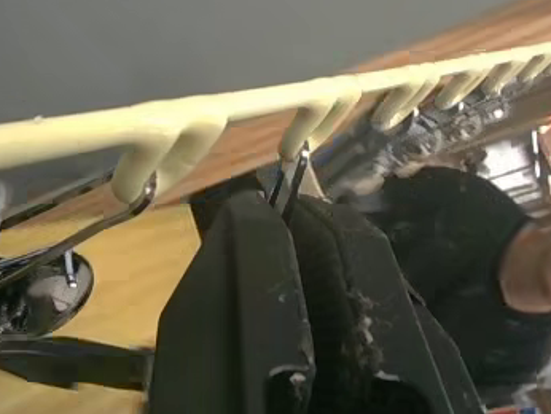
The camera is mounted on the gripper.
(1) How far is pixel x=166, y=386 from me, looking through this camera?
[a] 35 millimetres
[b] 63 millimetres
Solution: b
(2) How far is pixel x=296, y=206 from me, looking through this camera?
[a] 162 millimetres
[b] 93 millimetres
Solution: b
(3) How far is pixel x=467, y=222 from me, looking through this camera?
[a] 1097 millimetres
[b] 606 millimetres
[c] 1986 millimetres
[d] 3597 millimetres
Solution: a
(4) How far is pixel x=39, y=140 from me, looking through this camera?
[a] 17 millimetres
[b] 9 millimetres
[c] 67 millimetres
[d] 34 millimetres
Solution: c
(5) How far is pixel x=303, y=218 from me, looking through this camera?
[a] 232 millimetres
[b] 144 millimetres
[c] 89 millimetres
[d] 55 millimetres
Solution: c
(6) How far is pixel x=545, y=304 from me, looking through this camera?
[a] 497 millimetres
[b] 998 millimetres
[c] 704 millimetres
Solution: b
